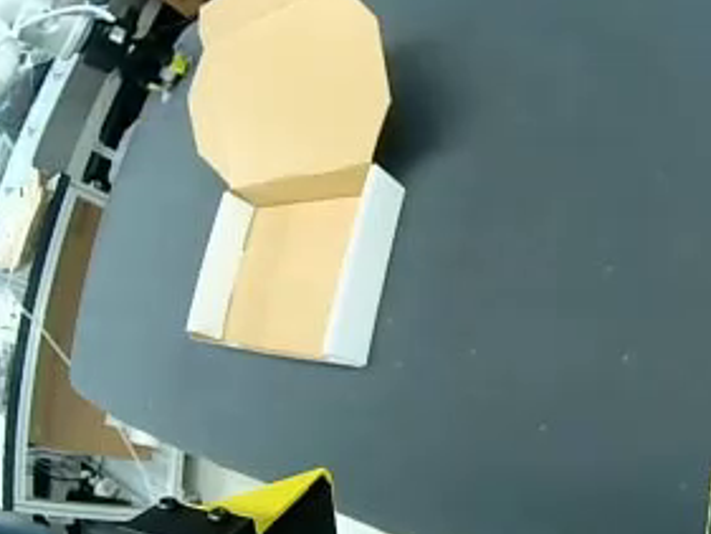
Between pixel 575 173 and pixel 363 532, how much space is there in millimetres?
1083

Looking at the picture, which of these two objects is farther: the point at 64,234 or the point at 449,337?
the point at 64,234

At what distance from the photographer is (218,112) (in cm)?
49.3

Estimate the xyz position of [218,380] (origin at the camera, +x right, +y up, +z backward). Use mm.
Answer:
(-140, -109, -511)

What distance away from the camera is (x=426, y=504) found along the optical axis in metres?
0.33

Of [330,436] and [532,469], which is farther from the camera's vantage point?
[330,436]

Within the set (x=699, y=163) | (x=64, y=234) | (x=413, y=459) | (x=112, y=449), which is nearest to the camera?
(x=699, y=163)

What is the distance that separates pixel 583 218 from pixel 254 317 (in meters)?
0.31

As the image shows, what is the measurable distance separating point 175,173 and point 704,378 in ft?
2.28

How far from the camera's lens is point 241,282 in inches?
20.62

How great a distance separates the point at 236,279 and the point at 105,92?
80.01 inches

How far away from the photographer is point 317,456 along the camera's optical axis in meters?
0.40

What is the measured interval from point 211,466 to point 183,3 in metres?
1.93

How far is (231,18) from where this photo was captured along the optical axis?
444mm

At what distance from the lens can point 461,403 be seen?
331 mm

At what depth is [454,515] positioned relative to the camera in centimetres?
31.0

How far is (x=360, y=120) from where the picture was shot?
0.39 meters

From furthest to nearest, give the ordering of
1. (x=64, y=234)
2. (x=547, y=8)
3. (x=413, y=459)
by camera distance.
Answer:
(x=64, y=234), (x=547, y=8), (x=413, y=459)

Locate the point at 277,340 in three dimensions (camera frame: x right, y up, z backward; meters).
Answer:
(-0.070, -0.063, -0.463)

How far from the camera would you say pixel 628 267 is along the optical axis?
28.4cm

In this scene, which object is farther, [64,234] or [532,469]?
[64,234]

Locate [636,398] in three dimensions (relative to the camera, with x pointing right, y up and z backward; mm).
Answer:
(152, -74, -258)

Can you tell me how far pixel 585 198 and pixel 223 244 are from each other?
0.35m
